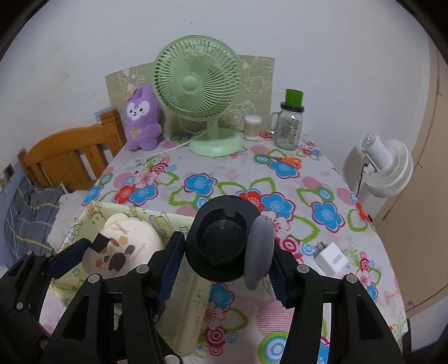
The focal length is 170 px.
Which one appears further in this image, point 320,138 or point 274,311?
point 320,138

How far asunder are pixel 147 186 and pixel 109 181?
5.46 inches

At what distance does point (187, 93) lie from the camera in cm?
32.2

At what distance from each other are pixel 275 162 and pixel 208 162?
0.598 ft

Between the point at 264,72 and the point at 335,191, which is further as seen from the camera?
the point at 264,72

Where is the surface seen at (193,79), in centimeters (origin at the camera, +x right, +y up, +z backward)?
(-6.0, 23.0, -29.9)

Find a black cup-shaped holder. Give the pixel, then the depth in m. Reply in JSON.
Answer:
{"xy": [221, 241], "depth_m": 0.114}

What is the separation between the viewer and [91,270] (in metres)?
0.102

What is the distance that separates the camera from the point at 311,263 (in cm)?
23.6

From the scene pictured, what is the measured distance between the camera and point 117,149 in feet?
1.879

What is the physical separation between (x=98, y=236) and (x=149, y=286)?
0.318ft

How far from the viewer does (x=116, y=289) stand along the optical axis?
6.1 cm

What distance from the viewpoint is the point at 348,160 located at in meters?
0.684

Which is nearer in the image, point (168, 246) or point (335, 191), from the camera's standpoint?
point (168, 246)

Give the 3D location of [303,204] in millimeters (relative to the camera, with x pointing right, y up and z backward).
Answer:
(170, -27, -333)

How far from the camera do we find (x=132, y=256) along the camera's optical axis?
115 millimetres

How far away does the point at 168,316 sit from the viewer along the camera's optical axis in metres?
0.178

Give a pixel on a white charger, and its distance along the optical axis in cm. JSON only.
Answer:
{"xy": [332, 259], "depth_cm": 21.3}

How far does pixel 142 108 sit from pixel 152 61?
174 mm
